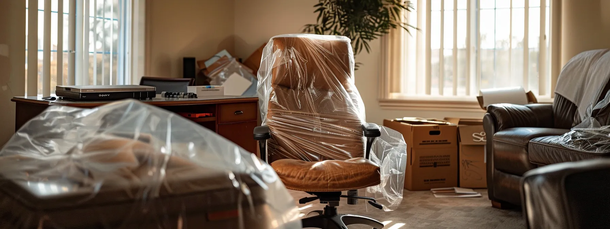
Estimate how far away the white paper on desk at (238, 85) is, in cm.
423.8
